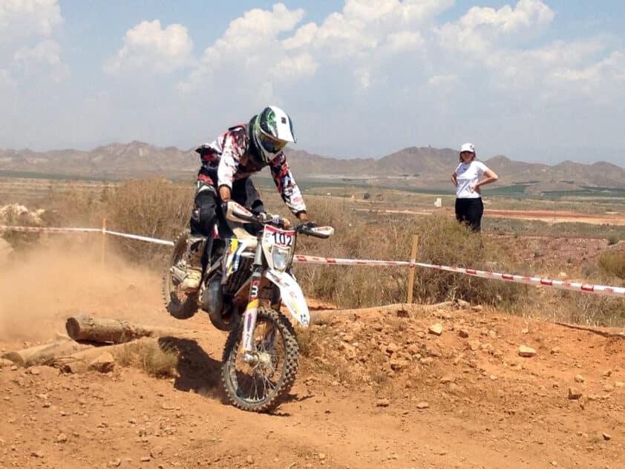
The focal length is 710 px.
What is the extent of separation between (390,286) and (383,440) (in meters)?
5.77

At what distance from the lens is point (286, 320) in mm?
5758

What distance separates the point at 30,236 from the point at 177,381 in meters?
10.8

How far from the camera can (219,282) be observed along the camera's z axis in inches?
244

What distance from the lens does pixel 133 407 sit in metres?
5.64

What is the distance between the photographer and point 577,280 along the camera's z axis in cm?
1259

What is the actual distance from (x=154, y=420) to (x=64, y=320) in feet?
12.4

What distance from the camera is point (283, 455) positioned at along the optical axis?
4.71 m

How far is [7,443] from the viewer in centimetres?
470

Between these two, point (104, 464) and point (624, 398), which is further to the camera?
point (624, 398)

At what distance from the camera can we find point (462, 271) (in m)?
9.27

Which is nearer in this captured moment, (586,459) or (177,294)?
(586,459)

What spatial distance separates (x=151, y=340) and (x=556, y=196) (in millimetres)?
73781

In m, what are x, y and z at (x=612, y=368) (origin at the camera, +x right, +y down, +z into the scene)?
(3.05, 1.36, 7.24)

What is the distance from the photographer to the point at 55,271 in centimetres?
1198

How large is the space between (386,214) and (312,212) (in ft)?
5.30

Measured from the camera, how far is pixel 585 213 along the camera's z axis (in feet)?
155

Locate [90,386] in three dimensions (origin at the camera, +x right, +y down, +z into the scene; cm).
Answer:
(-184, 126, 589)

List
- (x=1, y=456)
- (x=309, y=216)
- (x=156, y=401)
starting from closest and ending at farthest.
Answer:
(x=1, y=456) → (x=156, y=401) → (x=309, y=216)

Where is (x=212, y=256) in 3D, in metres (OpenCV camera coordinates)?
(-0.92, 0.20, 6.56)

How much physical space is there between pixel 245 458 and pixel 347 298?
6.34 meters

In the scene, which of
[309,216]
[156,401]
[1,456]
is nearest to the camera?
[1,456]

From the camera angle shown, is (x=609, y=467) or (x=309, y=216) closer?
(x=609, y=467)
